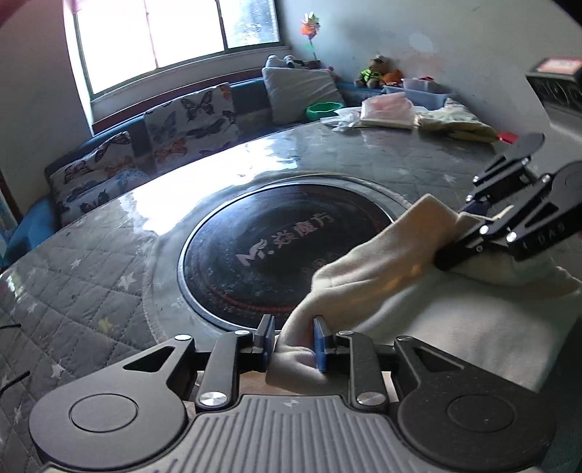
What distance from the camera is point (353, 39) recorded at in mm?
1602

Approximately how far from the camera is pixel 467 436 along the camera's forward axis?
0.132ft

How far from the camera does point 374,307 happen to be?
170 mm

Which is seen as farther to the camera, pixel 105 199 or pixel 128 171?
pixel 128 171

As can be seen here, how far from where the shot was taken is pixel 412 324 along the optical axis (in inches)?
6.30

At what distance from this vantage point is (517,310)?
152 mm

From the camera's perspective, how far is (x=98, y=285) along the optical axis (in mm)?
260

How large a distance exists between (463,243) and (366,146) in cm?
34.0

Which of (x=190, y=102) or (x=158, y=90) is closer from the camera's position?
(x=190, y=102)

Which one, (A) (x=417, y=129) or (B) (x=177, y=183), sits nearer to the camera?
(B) (x=177, y=183)

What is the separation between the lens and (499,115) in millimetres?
1053

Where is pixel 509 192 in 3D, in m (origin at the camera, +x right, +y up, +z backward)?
(0.179, 0.053, -0.165)

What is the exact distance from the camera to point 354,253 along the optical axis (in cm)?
18.8

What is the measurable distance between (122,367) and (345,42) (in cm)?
245.8

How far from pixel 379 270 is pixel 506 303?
0.112 m

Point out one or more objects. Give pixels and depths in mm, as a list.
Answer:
- cream fleece garment (418, 277): 183 mm
- grey quilted cover (91, 291): 254 mm
- butterfly-cushioned sofa (175, 124): 1428 mm
- round black heater plate (284, 247): 272 mm

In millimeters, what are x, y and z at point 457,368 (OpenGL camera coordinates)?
(53, -36, -70)

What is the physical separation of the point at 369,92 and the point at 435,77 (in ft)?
1.642
